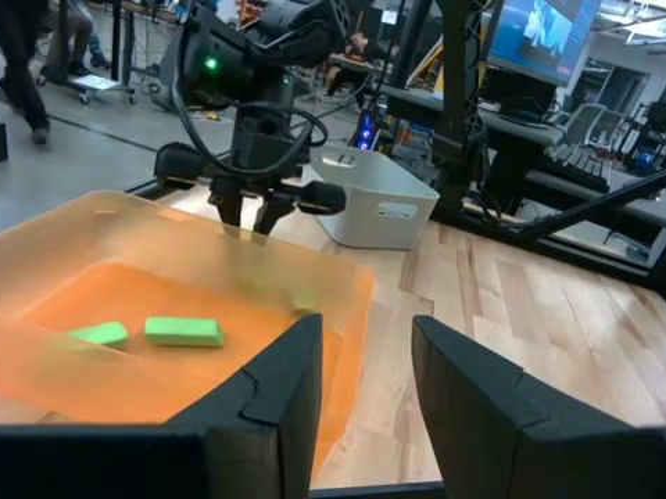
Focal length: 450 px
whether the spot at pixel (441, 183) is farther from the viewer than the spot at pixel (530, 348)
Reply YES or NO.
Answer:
YES
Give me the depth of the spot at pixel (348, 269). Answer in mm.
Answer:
It's about 384 mm away.
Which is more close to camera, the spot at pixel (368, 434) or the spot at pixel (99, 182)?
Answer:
The spot at pixel (368, 434), by the look of it.
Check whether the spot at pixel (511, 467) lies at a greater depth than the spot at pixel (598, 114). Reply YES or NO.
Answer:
NO
